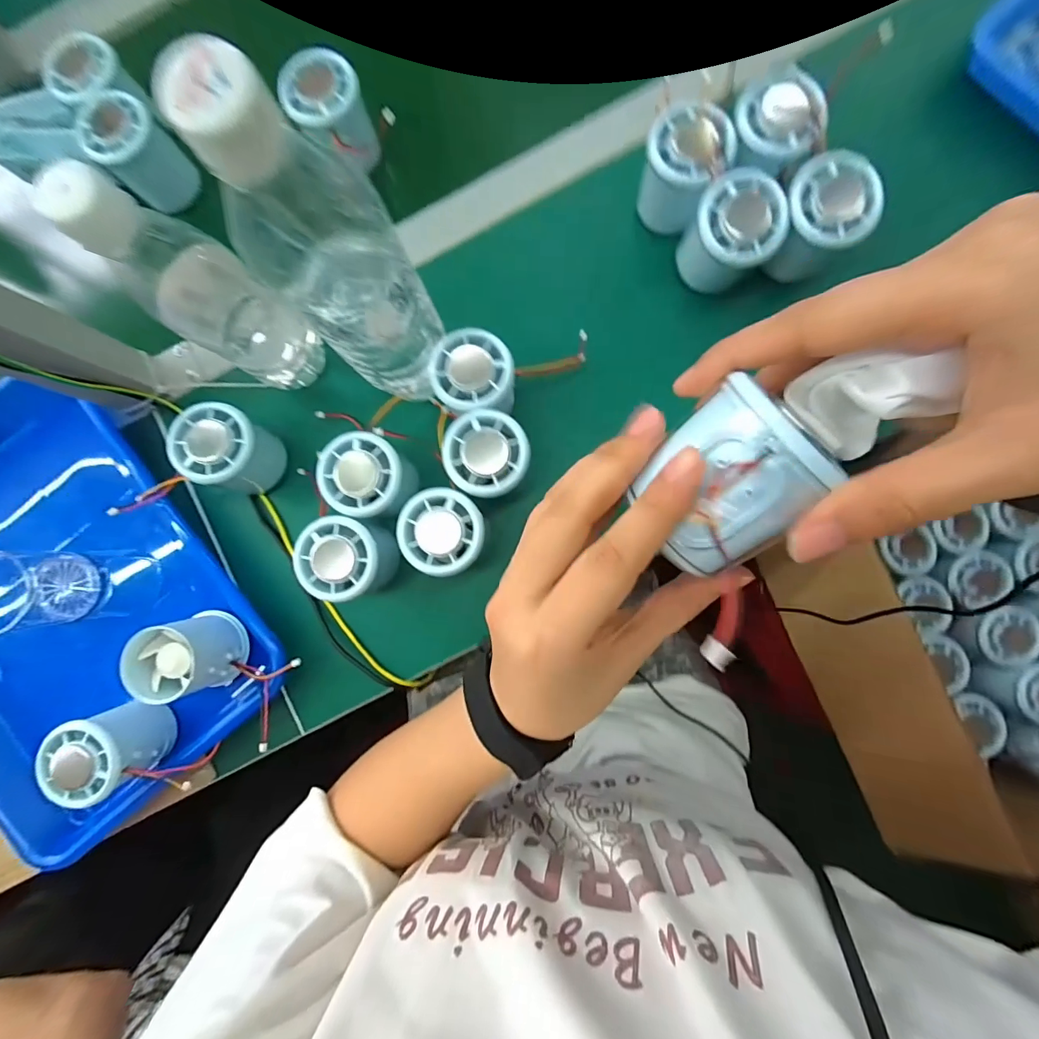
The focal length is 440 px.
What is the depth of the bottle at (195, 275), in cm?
27.7
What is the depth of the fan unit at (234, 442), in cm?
33.1
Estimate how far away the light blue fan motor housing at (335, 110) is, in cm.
34.7
